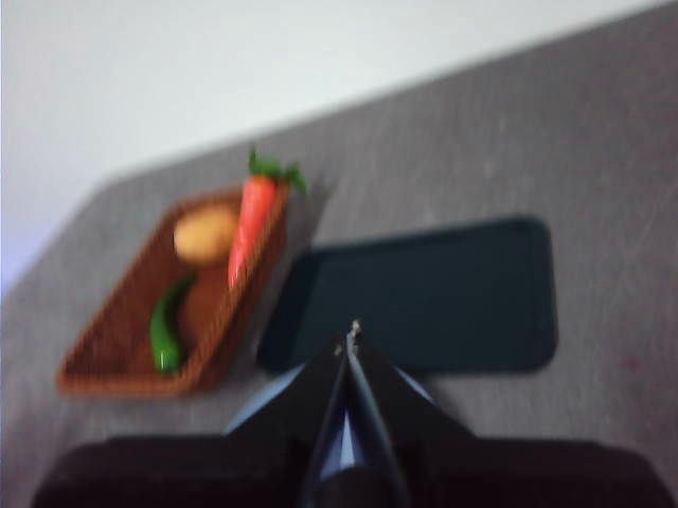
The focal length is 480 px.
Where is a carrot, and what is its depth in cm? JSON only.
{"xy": [260, 187], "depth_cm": 54.7}
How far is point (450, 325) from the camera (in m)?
0.394
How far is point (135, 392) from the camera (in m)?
0.429
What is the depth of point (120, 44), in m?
0.770
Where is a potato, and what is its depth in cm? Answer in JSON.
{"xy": [206, 232], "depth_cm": 54.7}
